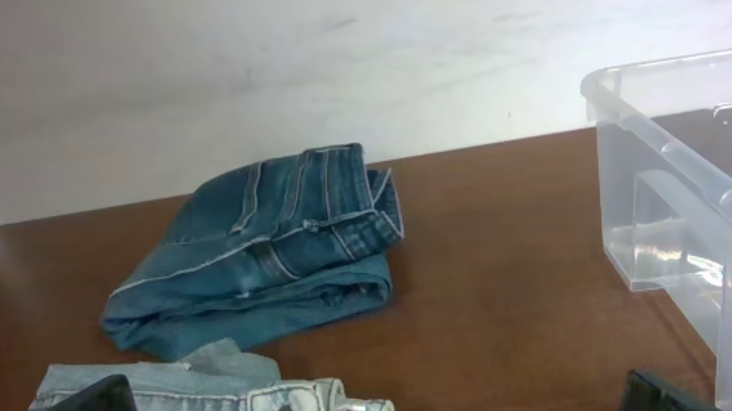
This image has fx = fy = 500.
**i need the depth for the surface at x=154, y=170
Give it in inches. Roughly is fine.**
26 inches

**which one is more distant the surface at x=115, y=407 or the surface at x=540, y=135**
the surface at x=540, y=135

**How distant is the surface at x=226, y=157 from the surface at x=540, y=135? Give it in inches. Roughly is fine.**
16 inches

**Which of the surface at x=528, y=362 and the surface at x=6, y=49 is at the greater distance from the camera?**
the surface at x=6, y=49

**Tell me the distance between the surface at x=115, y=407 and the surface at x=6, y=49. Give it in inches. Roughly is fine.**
26 inches

